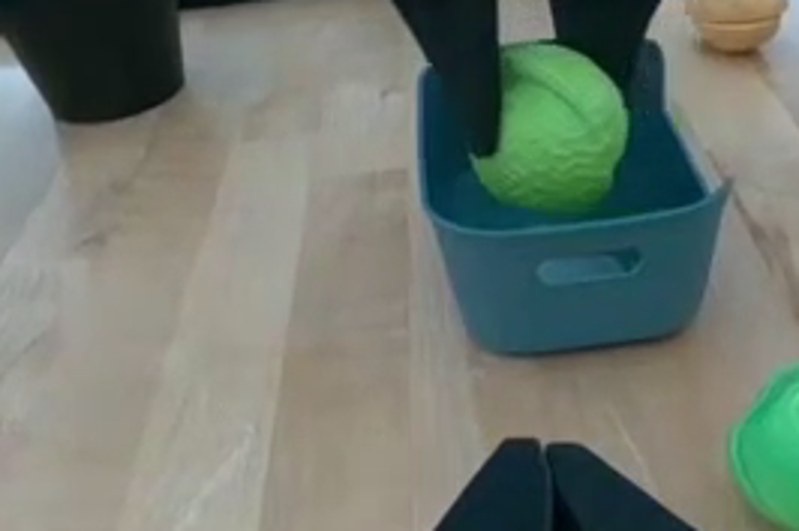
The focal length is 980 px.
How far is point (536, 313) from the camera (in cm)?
33.1
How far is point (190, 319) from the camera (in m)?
0.40
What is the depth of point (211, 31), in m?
0.67
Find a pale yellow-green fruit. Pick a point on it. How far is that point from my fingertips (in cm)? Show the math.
Where the fingertips would meet: at (553, 495), depth ≈ 11.0 cm
Pale yellow-green fruit: at (554, 124), depth ≈ 30.7 cm
Ahead = object depth - fingertip depth = 30.7 - 11.0 = 19.7 cm
Right of the fingertips ≈ 1.8 cm
Down from the fingertips ≈ -8.2 cm
Total distance = sqrt(ahead^2 + right^2 + down^2) = sqrt(19.7^2 + 1.8^2 + (-8.2)^2) = 21.4 cm
